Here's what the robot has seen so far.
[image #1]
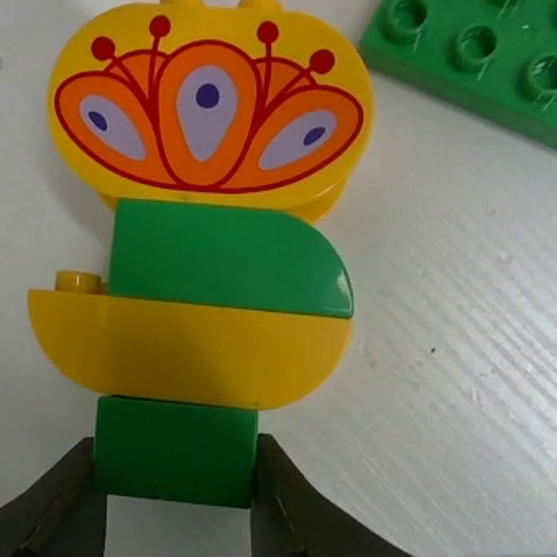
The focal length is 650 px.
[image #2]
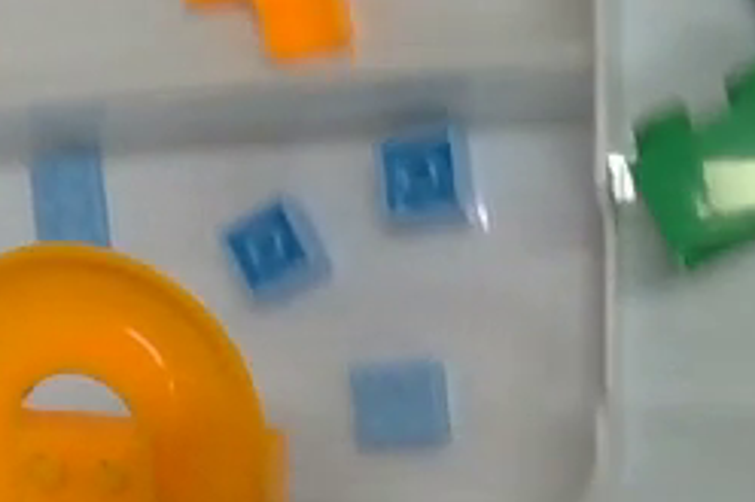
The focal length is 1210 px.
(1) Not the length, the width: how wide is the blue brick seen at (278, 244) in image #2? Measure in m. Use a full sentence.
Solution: The real-world width of the blue brick seen at (278, 244) in image #2 is close to 0.018 m.
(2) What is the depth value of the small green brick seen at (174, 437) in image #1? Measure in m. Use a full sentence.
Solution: Relative to the camera, the small green brick seen at (174, 437) in image #1 sits at a depth of 0.127 m.
